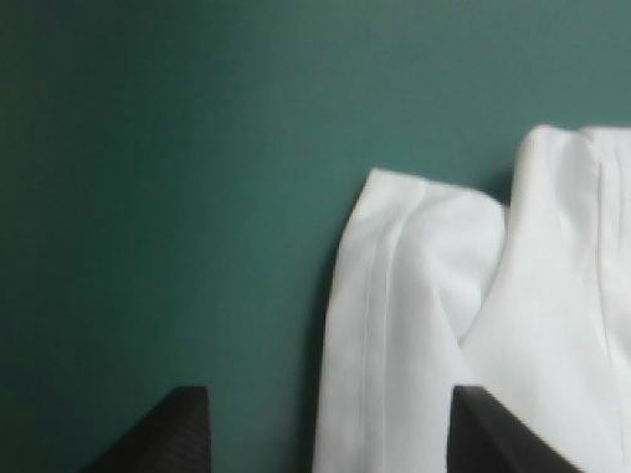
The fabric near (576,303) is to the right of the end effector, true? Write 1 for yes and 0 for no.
1

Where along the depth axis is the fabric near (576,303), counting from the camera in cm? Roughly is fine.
I'd say 23 cm.

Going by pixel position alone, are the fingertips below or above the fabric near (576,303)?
The fingertips appear below the fabric near (576,303) in the image.

